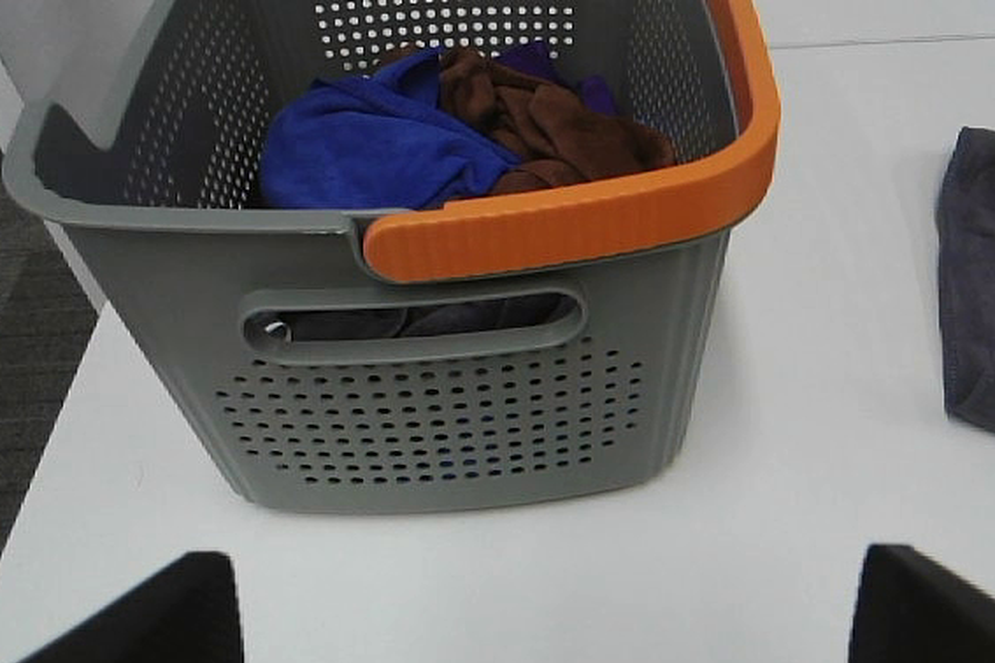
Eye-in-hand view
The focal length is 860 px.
Q: How far sideways must you move the gripper to be aligned with the blue cloth seen at 383,149 in cm? Count left as positive.
A: 8.4
Q: By how much, and which way, is the brown cloth seen at 550,123 off to the side of the gripper in cm? Use signs: + is left.
A: -0.8
Q: Give the along-axis distance from the fingertip plane to the blue cloth seen at 383,149. Report lengths in cm.
A: 39.5
Q: How far ahead, along the approach direction, is the brown cloth seen at 550,123 from the gripper fingers in cm?
A: 39.1
Q: What up/down adjustment of the end effector, in its own frame, centers it on the brown cloth seen at 550,123 in cm? Count down as positive.
A: -3.7
